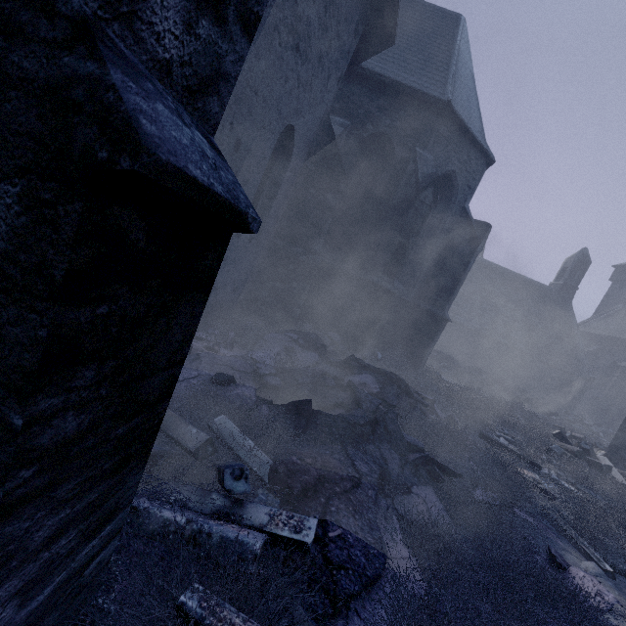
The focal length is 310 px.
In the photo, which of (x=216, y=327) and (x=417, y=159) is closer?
(x=216, y=327)

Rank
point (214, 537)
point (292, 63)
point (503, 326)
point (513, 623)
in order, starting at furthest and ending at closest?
point (503, 326)
point (292, 63)
point (513, 623)
point (214, 537)

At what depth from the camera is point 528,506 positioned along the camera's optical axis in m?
4.25

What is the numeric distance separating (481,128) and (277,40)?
358 inches

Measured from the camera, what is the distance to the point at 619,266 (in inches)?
1273

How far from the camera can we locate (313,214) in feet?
23.4

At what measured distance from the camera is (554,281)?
2786 cm

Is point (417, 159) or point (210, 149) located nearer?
point (210, 149)

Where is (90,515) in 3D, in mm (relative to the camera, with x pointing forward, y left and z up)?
(1101, 782, -714)

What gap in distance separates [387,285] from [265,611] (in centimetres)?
713

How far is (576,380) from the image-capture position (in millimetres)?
21469

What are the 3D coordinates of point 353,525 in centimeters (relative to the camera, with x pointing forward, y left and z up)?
(231, -30, -157)

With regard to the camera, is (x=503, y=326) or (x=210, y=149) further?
(x=503, y=326)

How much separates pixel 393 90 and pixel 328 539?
10.4 metres

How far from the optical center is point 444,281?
10242 millimetres

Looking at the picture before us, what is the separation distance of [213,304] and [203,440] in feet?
12.4

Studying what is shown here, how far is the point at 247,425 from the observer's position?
10.3ft

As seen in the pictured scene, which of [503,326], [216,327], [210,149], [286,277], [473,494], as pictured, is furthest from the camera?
[503,326]

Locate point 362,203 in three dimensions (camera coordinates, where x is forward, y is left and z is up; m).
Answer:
(9.54, -1.51, 3.32)

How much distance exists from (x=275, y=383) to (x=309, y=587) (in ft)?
7.11

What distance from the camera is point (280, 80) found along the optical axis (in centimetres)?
447

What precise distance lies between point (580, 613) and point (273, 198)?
22.1 ft

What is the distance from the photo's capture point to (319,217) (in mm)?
7172
